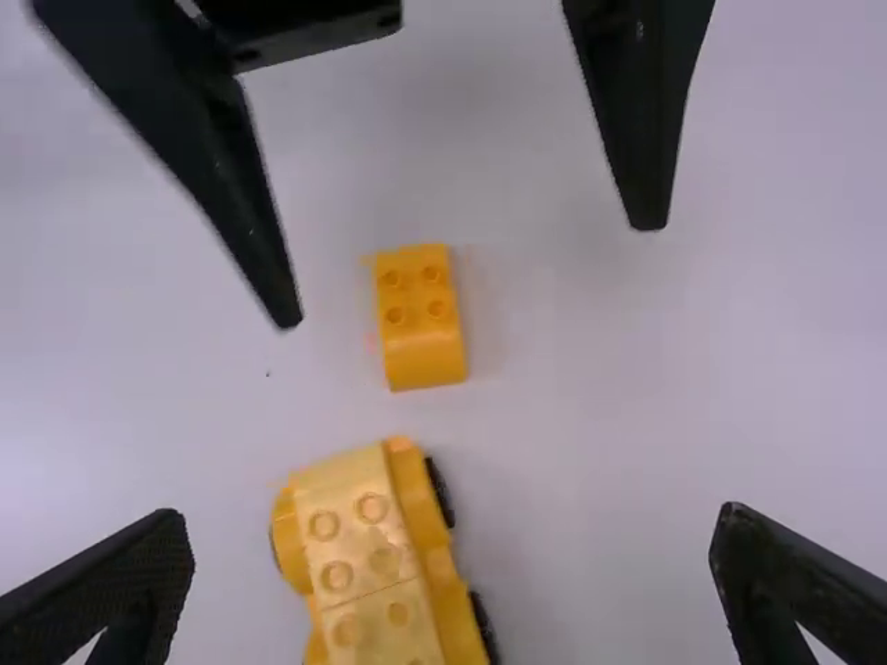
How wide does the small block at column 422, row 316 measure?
3.2cm.
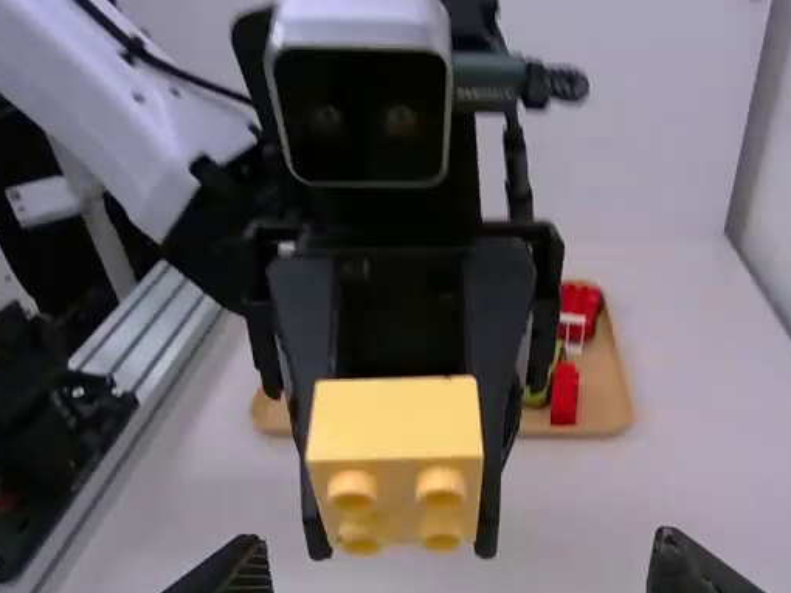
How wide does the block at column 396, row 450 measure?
3.1cm.
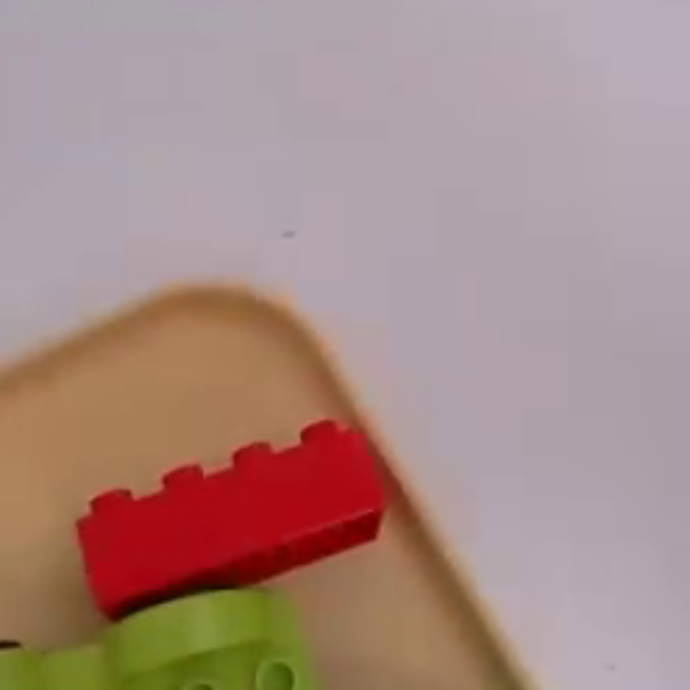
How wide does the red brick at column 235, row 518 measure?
2.6cm.
